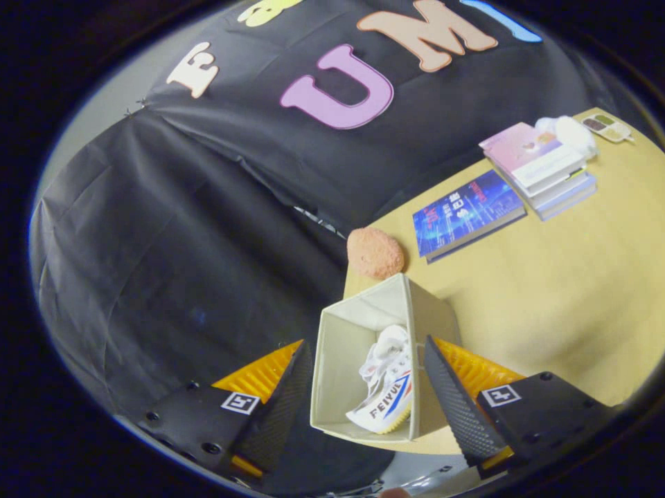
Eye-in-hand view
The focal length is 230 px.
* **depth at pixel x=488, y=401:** 50 mm
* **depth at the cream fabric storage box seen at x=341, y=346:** 388 mm
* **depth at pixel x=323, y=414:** 274 mm
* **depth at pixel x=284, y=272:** 753 mm
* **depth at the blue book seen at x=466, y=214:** 437 mm
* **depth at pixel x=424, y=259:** 509 mm
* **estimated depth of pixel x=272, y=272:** 721 mm
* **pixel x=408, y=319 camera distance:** 245 mm
